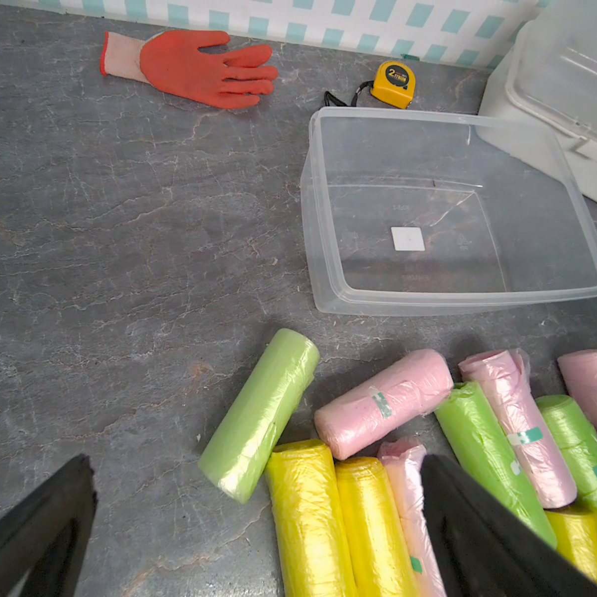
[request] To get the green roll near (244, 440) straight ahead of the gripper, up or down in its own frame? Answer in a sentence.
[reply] In the gripper's own frame, the vertical direction toward the green roll near (244, 440) is down.
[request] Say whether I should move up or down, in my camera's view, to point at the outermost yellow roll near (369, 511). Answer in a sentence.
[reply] Judging by the wrist camera, the tool tip reaches alignment with the outermost yellow roll near (369, 511) by moving down.
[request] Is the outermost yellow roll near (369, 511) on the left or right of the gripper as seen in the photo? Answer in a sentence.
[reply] To grasp the outermost yellow roll near (369, 511), the jaws have to slide right.
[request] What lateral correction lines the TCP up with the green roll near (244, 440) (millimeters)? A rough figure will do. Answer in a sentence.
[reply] In the left-right direction, the green roll near (244, 440) is displaced from the claw by 8 mm to the left.
